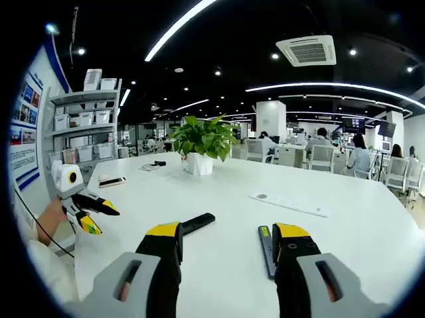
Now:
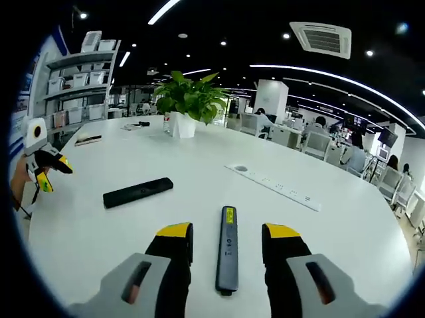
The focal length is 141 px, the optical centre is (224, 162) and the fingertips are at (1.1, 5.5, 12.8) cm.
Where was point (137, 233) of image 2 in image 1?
[200, 261]
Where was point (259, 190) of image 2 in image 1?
[280, 210]
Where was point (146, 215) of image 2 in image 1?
[202, 245]
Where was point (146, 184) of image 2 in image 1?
[193, 220]
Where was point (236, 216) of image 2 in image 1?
[269, 231]
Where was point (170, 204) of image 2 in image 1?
[218, 232]
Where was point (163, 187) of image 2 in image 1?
[208, 220]
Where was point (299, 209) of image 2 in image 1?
[314, 219]
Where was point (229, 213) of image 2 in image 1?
[264, 230]
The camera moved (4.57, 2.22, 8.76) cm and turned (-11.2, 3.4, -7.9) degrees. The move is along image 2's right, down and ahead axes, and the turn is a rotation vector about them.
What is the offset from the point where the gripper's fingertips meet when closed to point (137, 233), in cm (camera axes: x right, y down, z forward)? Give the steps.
Same point in image 1: (200, 261)
Lens distortion: too large to triangulate
Depth by eye ≈ 15.3 cm
Right of the camera ≈ -12.4 cm
Down from the camera ≈ 10.1 cm
Offset = (right, down, depth) - fingertips = (-12.4, 10.1, 15.3) - (1.1, 5.5, 12.8) = (-13.5, 4.6, 2.5) cm
Would closing now pinch that exact spot? no
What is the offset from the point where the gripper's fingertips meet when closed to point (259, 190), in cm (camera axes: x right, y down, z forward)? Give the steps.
Same point in image 1: (280, 210)
Lens distortion: small
Corrected for the turn = (280, 210) rotated by (11.2, -3.4, 7.9) degrees = (263, 186)
Shift in x = 263 - 259 = 4 px, too small to triangulate
Depth by eye ≈ 32.4 cm
Right of the camera ≈ 8.5 cm
Down from the camera ≈ 6.6 cm
Offset = (right, down, depth) - fingertips = (8.5, 6.6, 32.4) - (1.1, 5.5, 12.8) = (7.4, 1.1, 19.6) cm
Would closing now pinch that exact spot? no
